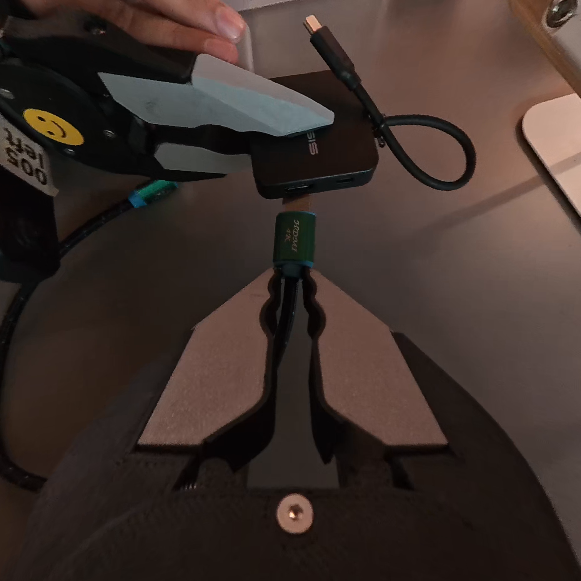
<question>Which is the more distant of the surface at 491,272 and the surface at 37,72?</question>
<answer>the surface at 491,272</answer>
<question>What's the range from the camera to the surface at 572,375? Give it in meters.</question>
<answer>0.184 metres</answer>
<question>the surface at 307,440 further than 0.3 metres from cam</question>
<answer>no</answer>
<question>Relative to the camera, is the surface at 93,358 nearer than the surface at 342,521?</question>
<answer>no</answer>
